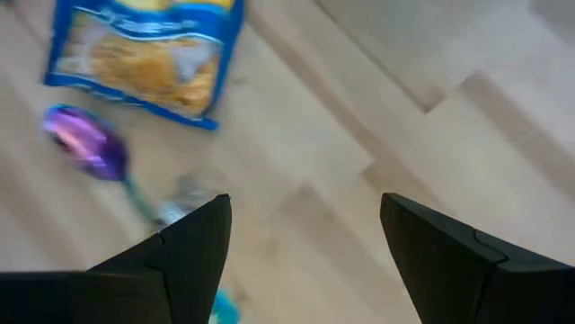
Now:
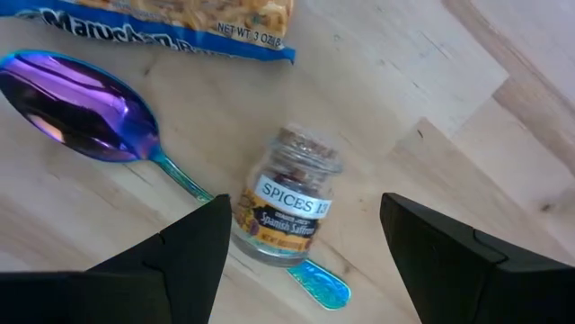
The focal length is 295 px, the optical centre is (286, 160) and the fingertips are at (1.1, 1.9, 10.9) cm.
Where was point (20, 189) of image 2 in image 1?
[44, 189]
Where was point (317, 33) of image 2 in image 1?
[236, 114]
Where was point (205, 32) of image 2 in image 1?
[159, 106]
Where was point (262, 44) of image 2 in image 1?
[186, 116]
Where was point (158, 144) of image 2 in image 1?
[126, 171]
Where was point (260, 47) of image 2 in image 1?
[184, 117]
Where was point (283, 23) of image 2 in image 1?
[199, 105]
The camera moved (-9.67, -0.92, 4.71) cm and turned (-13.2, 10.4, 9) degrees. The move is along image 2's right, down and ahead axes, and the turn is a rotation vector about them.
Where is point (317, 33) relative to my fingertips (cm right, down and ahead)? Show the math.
Same point in image 1: (236, 114)
Lens distortion: small
With the camera's turn undone = (236, 114) rotated by (13.2, -10.4, -9) degrees = (160, 50)
Parallax in x = 160 - 317 = -157 px
Pixels from centre = 160 - 286 = -126 px
Depth = (focal length * move right - pixels from centre * move ahead) / parallax = (295 * (-9.67) - (-126) * 4.71) / (-157) = (-2852.65 - (-593.46)) / (-157) = -2259.19 / (-157) = 14.4 cm
Right of the camera = (x - centre x) * depth / focal length = (317 - 286) * 14.4 / 295 = 1.5 cm
Down from the camera = (y - centre y) * depth / focal length = (33 - 160) * 14.4 / 295 = -6.2 cm
Offset = (right, down, depth) - fingertips = (1.5, -6.2, 14.4) - (1.1, 1.9, 10.9) = (0.4, -8.1, 3.5) cm
Would the fingertips close on that exact spot? no
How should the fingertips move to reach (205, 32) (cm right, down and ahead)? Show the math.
Same point in image 1: (159, 106)
Lens distortion: small
With the camera's turn undone = (159, 106) rotated by (13.2, -10.4, -9) degrees = (63, 51)
Parallax in x = 63 - 205 = -142 px
Pixels from centre = 63 - 286 = -223 px
Depth = (focal length * move right - pixels from centre * move ahead) / parallax = (295 * (-9.67) - (-223) * 4.71) / (-142) = (-2852.65 - (-1050.33)) / (-142) = -1802.32 / (-142) = 12.7 cm
Right of the camera = (x - centre x) * depth / focal length = (205 - 286) * 12.7 / 295 = -3.5 cm
Down from the camera = (y - centre y) * depth / focal length = (32 - 160) * 12.7 / 295 = -5.5 cm
Offset = (right, down, depth) - fingertips = (-3.5, -5.5, 12.7) - (1.1, 1.9, 10.9) = (-4.6, -7.4, 1.8) cm
Would the fingertips close on that exact spot? no
